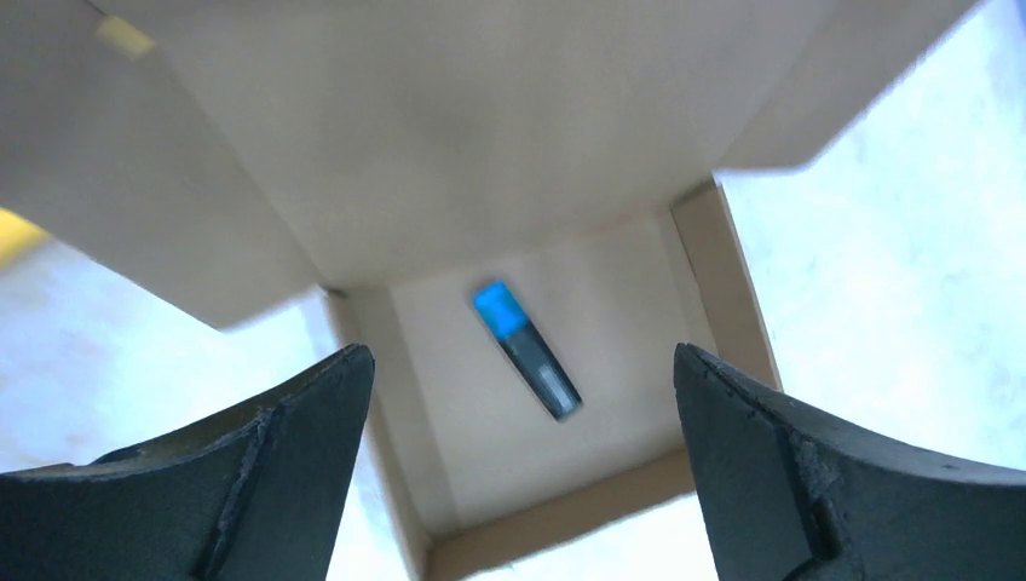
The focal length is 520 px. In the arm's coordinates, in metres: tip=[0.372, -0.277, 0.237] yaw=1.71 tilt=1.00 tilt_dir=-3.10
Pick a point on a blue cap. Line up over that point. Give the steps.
Blue cap: pixel (500, 311)
Spot straight below the gripper: (474, 356)
Gap right in the image ~ 0.016 m
Gap up in the image ~ 0.030 m
Image right, in the arm's axes = (cos(yaw), sin(yaw)) = (cos(1.71), sin(1.71)) = (-0.139, 0.990)
Image up, in the arm's axes = (-sin(yaw), cos(yaw)) = (-0.990, -0.139)
Move = gap right * image right + gap up * image up = 0.016 * (-0.139, 0.990) + 0.030 * (-0.990, -0.139) = (-0.032, 0.012) m
New position = tip + move = (0.372, -0.277) + (-0.032, 0.012) = (0.340, -0.265) m
Distance to move = sqrt((-0.032)**2 + 0.012**2) = 0.034 m
Already lined up (within 0.02 m)? 0.034 >= 0.02, so no
